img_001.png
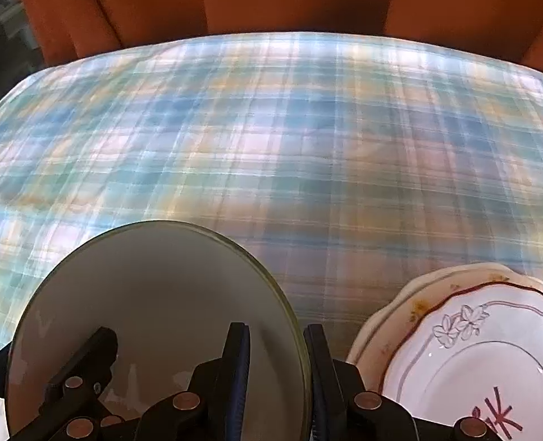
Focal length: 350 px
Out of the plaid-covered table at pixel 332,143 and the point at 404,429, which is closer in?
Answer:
Closer: the point at 404,429
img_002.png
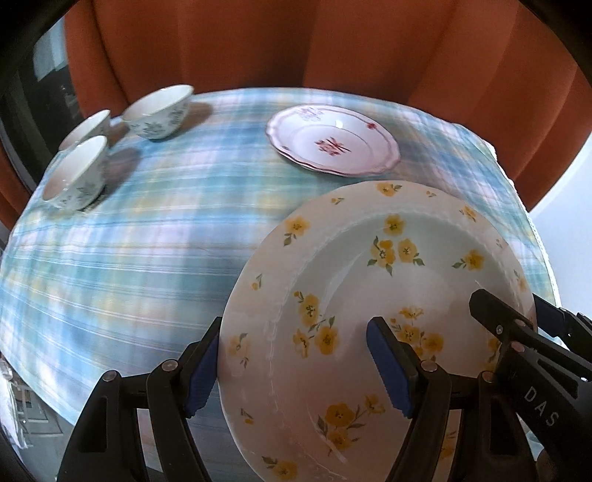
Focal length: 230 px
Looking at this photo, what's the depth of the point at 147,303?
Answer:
That's 172 millimeters.
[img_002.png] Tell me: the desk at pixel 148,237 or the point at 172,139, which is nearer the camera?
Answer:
That's the desk at pixel 148,237.
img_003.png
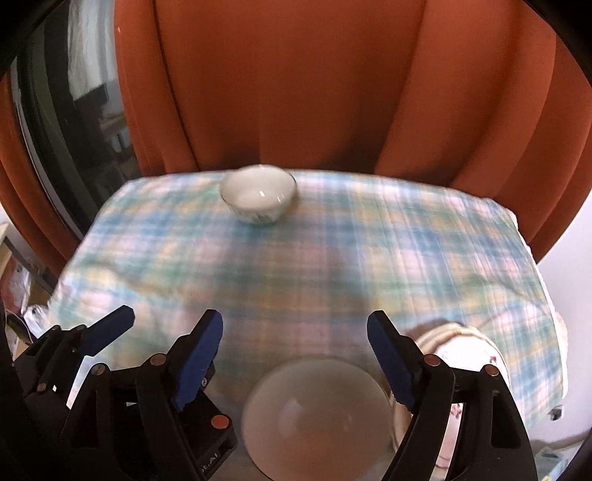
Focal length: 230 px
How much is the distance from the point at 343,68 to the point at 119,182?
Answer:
Estimated: 1603 millimeters.
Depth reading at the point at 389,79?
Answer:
Its depth is about 297 millimeters.
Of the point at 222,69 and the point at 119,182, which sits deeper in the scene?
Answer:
That would be the point at 119,182.
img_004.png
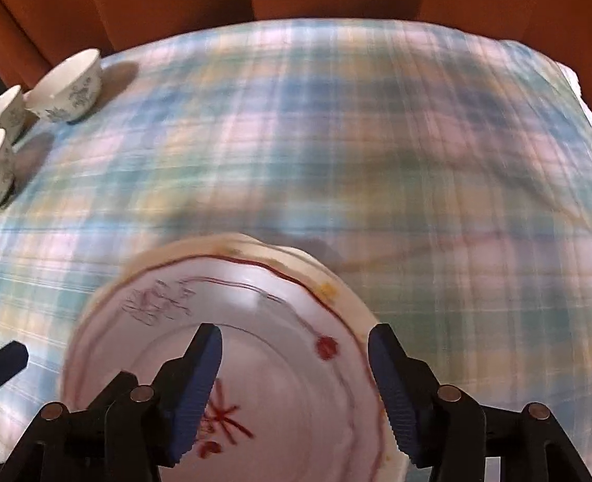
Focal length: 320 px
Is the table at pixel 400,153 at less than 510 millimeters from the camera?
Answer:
Yes.
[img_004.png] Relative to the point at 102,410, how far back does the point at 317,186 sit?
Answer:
Roughly 176 millimeters farther from the camera.
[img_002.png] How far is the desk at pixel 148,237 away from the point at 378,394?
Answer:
It comes to 247 millimeters.
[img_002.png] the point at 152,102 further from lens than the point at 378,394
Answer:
Yes.
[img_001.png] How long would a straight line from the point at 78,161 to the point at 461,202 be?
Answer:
approx 395 millimeters
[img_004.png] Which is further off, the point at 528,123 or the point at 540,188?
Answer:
I'd go with the point at 528,123.
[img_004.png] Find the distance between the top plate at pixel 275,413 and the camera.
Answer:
149 millimeters or so.
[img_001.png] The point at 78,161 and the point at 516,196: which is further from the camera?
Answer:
The more distant is the point at 78,161.
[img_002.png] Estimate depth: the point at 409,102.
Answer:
375 millimeters from the camera.
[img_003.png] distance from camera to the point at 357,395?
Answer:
Somewhere near 157 millimeters.
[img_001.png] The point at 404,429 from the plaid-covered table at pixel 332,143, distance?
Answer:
They're about 289 millimeters apart.
